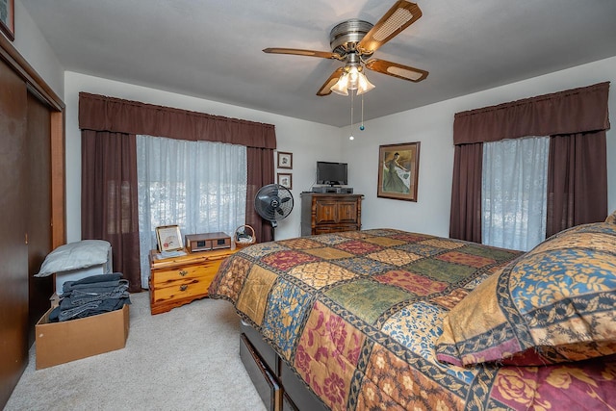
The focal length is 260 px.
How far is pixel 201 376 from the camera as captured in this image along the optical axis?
1676 millimetres

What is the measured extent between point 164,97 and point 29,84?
1391 mm

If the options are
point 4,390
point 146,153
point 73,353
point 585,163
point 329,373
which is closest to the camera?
point 329,373

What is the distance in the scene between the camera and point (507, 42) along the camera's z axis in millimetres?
1955

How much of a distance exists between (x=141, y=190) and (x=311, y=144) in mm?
2557

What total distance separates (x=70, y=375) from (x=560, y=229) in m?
3.93

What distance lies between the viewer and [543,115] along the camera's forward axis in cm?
238

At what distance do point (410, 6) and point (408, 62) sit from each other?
128 cm

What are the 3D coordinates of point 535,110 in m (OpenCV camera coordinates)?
(2.12, -0.89, 2.43)

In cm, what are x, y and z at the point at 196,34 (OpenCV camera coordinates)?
(-82, -126, 191)

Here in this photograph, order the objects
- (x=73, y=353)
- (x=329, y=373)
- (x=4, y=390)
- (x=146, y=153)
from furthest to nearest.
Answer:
(x=146, y=153) > (x=73, y=353) > (x=4, y=390) > (x=329, y=373)

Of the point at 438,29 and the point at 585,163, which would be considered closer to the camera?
the point at 438,29

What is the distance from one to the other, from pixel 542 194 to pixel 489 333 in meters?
2.65

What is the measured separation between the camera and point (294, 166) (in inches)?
165

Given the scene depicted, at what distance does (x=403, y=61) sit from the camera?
2.30 m

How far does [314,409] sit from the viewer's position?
42.8 inches

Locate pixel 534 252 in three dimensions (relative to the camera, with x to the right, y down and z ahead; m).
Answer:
(0.70, 0.15, 0.81)

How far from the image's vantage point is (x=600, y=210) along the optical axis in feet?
7.01

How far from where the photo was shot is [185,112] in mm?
3115

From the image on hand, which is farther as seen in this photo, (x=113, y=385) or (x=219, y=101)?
(x=219, y=101)

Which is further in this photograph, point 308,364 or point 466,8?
point 466,8

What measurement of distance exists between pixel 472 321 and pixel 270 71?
2550mm

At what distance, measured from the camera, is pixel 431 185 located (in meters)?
3.38
